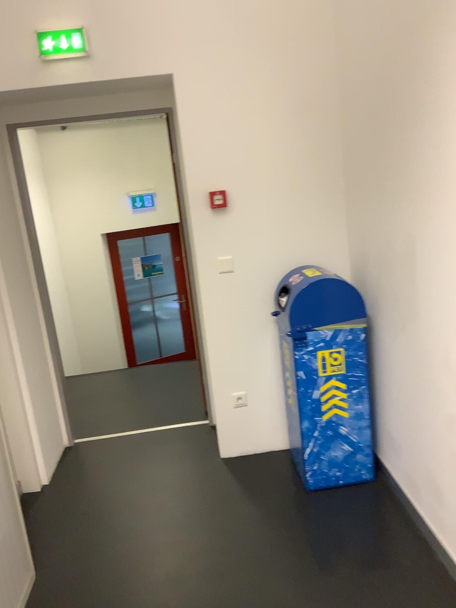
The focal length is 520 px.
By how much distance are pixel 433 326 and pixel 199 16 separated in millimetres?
1825

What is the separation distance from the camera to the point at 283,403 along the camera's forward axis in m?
3.05

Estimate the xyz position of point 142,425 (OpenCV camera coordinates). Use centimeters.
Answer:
(-58, 83, 358)

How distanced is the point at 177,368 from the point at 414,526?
2697 millimetres

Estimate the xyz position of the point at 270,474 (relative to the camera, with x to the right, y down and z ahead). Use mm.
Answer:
(232, 925, 2857)

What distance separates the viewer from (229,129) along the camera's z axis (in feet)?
8.73

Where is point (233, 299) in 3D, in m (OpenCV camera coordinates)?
(0.03, -0.02, 2.86)

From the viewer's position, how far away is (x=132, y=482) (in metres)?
2.91

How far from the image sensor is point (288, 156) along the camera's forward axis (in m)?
2.71

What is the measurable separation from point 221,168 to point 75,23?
3.19 feet

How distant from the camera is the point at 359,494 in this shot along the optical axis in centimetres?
264

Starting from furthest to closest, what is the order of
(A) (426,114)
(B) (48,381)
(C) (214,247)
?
(B) (48,381) > (C) (214,247) > (A) (426,114)

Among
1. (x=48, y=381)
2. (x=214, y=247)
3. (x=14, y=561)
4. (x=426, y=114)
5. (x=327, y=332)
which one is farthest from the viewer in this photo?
(x=48, y=381)

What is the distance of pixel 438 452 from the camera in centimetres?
205

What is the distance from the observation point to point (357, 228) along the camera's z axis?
2732 mm

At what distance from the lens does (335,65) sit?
2601mm

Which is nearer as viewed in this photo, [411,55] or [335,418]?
[411,55]

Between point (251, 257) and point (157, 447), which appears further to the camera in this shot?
point (157, 447)

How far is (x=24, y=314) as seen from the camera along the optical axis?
2.89 metres

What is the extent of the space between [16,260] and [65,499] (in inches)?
51.8

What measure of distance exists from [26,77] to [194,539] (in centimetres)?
234

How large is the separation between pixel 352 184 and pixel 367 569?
5.82 ft

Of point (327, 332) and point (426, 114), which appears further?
point (327, 332)
